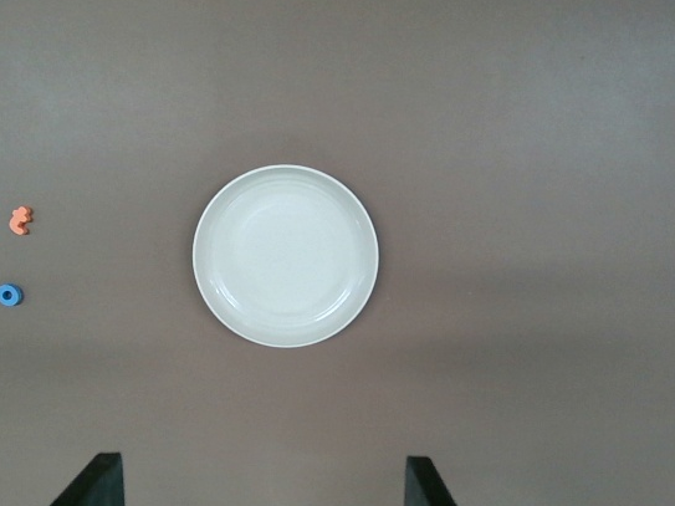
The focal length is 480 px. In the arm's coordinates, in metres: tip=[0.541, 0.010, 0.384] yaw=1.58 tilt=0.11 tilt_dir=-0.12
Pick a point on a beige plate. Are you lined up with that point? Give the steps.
Beige plate: pixel (286, 256)
Going straight down, the gripper lands at: (291, 269)
Gap right in the image ≈ -0.006 m
Gap up in the image ≈ 0.014 m
Image right, in the arm's axes = (cos(yaw), sin(yaw)) = (cos(1.58), sin(1.58)) = (-0.009, 1.000)
Image up, in the arm's axes = (-sin(yaw), cos(yaw)) = (-1.000, -0.009)
Move = gap right * image right + gap up * image up = -0.006 * (-0.009, 1.000) + 0.014 * (-1.000, -0.009) = (-0.014, -0.006) m
Target = tip + move = (0.541, 0.010) + (-0.014, -0.006) = (0.527, 0.004) m
Length of the move = sqrt((-0.014)^2 + (-0.006)^2) = 0.015 m
Lined up (within 0.02 m)? 0.015 < 0.02, so yes
